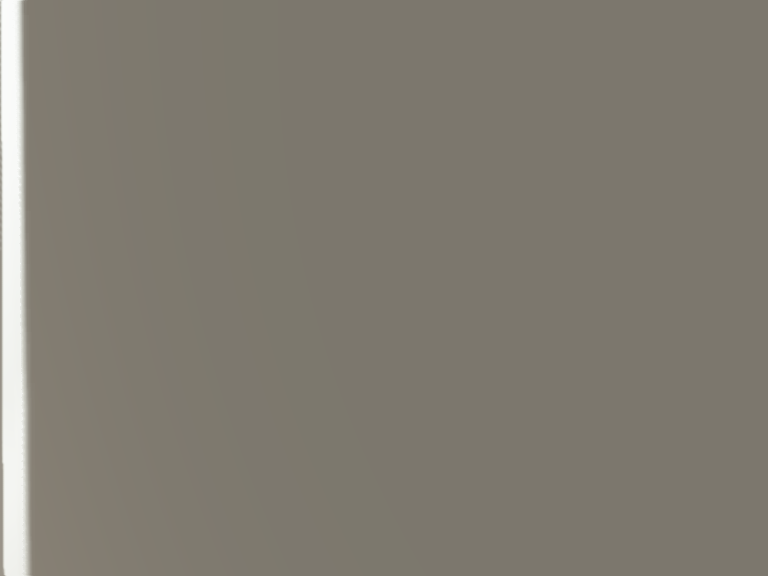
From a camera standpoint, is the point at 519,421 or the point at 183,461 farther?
the point at 183,461

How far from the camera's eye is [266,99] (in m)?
0.15

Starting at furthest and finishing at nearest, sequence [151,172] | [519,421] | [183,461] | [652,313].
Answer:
[183,461]
[151,172]
[519,421]
[652,313]

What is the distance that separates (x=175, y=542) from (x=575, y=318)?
0.18m

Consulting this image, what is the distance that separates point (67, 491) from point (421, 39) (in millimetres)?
281

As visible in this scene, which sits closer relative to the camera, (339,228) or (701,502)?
(701,502)

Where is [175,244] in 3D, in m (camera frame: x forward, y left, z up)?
(0.199, 0.057, 0.012)

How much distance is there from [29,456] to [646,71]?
35.4 centimetres

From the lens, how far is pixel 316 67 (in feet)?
0.46

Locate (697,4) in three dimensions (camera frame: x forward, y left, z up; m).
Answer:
(0.087, -0.038, 0.034)

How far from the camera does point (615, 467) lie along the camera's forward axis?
108mm

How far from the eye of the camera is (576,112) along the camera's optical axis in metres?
0.10

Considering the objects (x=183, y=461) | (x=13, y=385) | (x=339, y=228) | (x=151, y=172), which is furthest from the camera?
(x=13, y=385)

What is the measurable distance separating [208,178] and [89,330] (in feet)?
0.37

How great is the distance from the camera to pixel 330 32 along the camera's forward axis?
136 mm

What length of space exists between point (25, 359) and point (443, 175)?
0.27 m

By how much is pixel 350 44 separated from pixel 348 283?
0.150 ft

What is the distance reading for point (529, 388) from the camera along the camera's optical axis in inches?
4.63

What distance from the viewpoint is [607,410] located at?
0.11 metres

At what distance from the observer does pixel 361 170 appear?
0.449 ft

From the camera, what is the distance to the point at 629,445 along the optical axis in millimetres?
106

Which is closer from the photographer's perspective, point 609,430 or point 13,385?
point 609,430

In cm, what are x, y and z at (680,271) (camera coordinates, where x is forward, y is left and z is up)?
(9.5, -3.9, 0.2)
